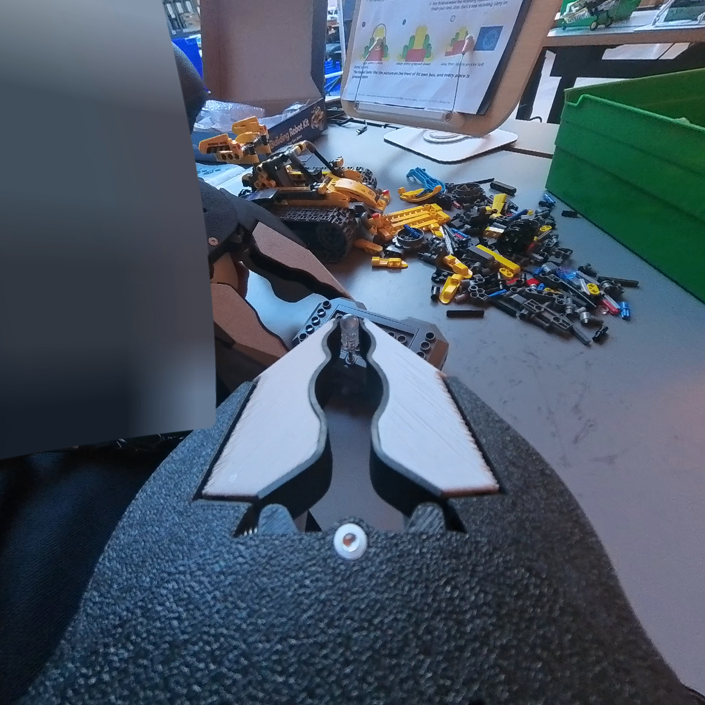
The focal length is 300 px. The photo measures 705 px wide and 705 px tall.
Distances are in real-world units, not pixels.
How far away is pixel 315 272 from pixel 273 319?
7.9 cm

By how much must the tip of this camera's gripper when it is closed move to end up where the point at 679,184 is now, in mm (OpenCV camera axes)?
(265, -122, 86)

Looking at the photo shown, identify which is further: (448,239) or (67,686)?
(448,239)

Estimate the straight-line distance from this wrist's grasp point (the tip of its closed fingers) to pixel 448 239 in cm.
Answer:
24.1

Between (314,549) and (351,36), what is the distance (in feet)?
2.45

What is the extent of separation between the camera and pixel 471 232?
343mm

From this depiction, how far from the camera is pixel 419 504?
0.07 meters

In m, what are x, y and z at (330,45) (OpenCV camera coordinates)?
(-0.252, -3.543, 3.412)

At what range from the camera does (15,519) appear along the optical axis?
0.417 feet

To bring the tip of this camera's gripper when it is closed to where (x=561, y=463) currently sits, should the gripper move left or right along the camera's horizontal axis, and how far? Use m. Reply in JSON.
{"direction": "right", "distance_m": 0.122}

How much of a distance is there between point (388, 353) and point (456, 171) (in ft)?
1.61

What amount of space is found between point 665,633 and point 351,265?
32.5 cm

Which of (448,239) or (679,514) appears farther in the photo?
(448,239)

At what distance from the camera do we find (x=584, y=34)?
1.19 meters

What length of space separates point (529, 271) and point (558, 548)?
0.962ft

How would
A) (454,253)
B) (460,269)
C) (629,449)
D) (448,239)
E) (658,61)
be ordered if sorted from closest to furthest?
1. (629,449)
2. (460,269)
3. (454,253)
4. (448,239)
5. (658,61)

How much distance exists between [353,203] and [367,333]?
10.29 inches

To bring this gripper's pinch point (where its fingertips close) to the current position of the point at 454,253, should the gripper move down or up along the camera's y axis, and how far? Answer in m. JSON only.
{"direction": "up", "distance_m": 0.091}

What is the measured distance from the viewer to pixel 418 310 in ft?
0.89

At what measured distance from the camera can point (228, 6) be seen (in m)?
0.67

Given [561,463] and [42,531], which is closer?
[42,531]

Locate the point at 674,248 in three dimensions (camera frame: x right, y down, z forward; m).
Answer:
(0.276, -0.090, 0.254)

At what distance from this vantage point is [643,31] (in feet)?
3.54

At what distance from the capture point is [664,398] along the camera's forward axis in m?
0.19

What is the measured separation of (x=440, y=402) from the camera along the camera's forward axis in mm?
87

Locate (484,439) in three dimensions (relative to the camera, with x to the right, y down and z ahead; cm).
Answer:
(3.4, 2.2, 7.6)

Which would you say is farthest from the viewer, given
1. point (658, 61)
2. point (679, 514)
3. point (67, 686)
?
point (658, 61)
